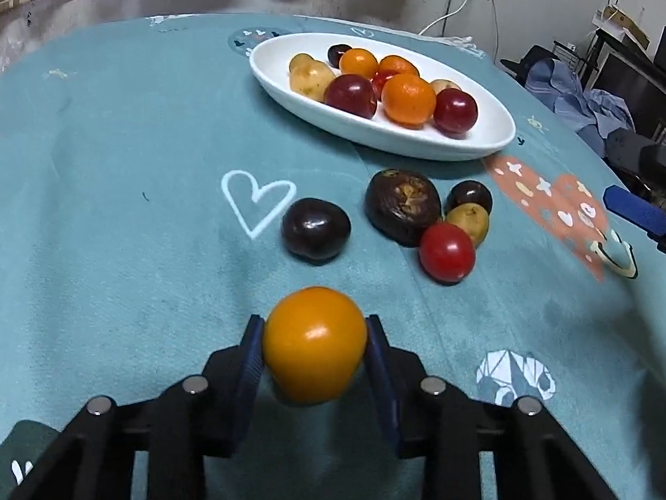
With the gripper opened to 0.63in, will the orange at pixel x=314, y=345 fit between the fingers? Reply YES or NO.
NO

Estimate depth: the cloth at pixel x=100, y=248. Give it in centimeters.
About 13.7cm

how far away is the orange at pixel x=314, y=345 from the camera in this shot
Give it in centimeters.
About 9.7cm

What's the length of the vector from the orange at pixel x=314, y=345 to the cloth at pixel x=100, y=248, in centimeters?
About 11.6cm

